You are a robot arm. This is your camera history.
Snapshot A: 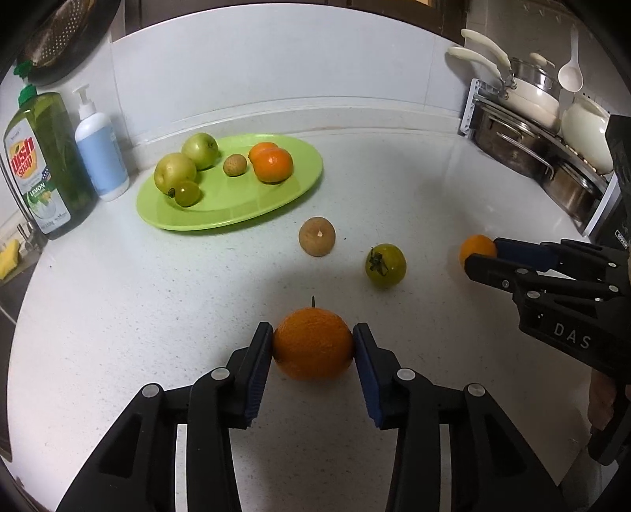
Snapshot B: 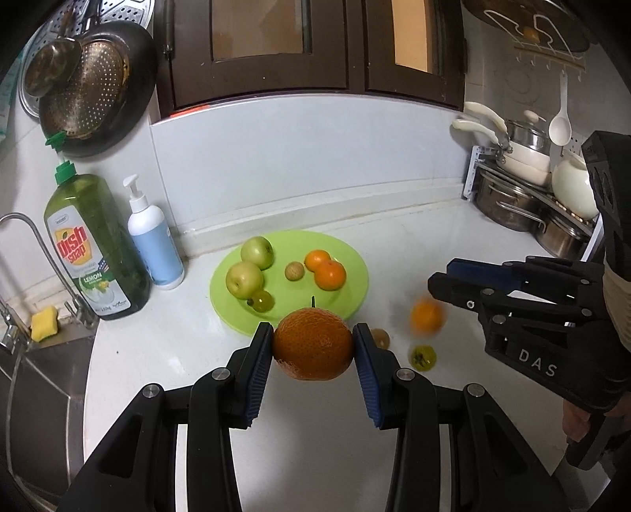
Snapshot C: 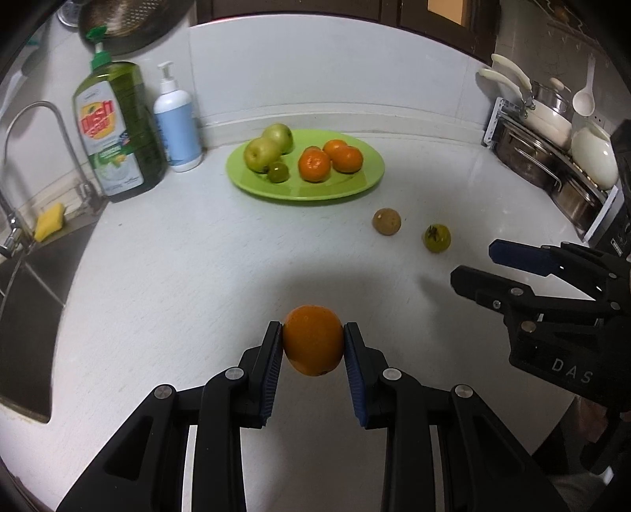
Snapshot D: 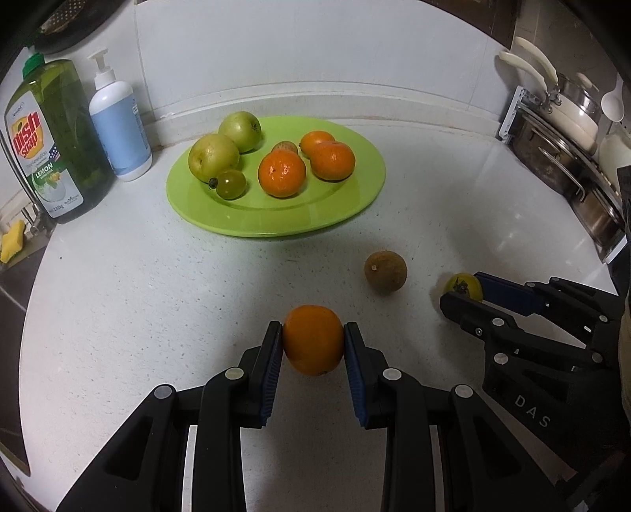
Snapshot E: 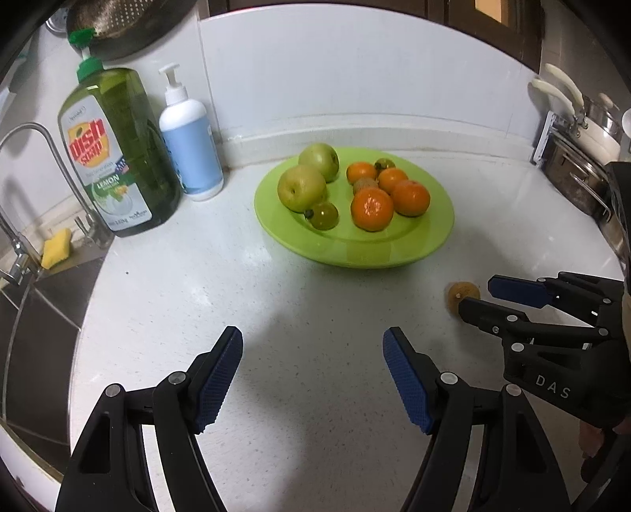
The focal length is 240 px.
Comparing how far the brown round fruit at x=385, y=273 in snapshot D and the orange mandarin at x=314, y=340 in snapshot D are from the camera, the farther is the brown round fruit.
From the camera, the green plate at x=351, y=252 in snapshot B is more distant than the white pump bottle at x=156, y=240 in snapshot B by 7.9 cm.
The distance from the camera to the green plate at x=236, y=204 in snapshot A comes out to 22.1 cm.
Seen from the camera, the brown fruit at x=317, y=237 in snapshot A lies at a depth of 17.0 cm.
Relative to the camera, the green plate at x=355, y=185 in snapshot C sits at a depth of 27.4 cm.
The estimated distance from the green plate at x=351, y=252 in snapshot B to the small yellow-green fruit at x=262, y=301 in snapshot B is 15.8 cm.
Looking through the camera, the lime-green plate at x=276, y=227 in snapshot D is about 16.8 cm away.
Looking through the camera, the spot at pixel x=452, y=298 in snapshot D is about 13.1 cm away.
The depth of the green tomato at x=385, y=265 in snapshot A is 15.1 cm.
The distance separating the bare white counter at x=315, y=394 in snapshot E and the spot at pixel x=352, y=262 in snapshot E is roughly 10.3 cm.
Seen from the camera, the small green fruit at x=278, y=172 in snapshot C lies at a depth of 27.8 cm.
